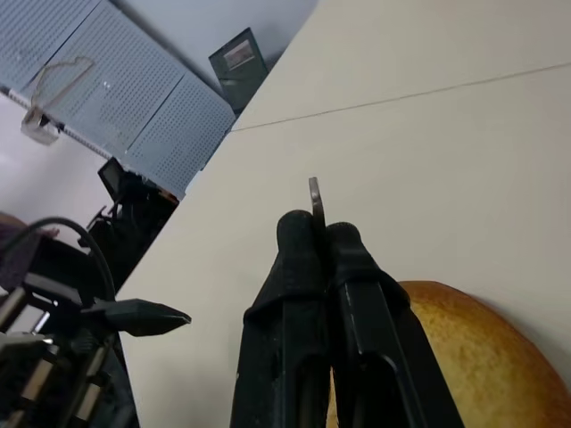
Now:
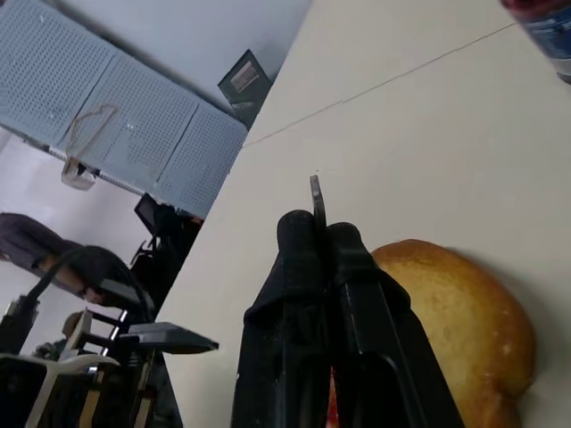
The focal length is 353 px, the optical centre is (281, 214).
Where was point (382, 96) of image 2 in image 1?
[398, 109]
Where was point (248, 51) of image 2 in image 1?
[248, 29]
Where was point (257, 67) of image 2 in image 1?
[254, 47]
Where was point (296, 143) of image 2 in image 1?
[294, 138]
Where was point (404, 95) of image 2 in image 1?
[425, 114]
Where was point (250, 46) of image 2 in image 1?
[250, 25]
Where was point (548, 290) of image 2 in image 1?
out of view
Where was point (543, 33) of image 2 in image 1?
out of view
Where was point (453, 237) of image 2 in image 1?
[475, 281]
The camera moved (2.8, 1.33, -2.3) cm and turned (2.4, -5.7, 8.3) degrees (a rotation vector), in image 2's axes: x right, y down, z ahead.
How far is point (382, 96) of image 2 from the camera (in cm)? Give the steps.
Match in image 1: (398, 109)
Lens distortion: small
With the camera's turn undone = (398, 109) rotated by (-2.4, 5.7, -8.3) degrees = (421, 103)
Disparity in x = 421 - 382 = 39 px
Pixels from centre = 421 - 281 = 140 px
Depth = (focal length · move right - pixels from centre · move ahead) / disparity = (353 · 2.8 - 140 · (-2.3)) / 39 = (988.4 - (-322)) / 39 = 1310.4 / 39 = 33.6 cm
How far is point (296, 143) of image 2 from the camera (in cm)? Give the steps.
Match in image 1: (294, 138)
Lens distortion: small
With the camera's turn undone = (294, 138) rotated by (-2.4, 5.7, -8.3) degrees = (319, 149)
Disparity in x = 319 - 296 = 23 px
Pixels from centre = 319 - 281 = 38 px
Depth = (focal length · move right - pixels from centre · move ahead) / disparity = (353 · 2.8 - 38 · (-2.3)) / 23 = (988.4 - (-87.4)) / 23 = 1075.8 / 23 = 46.8 cm
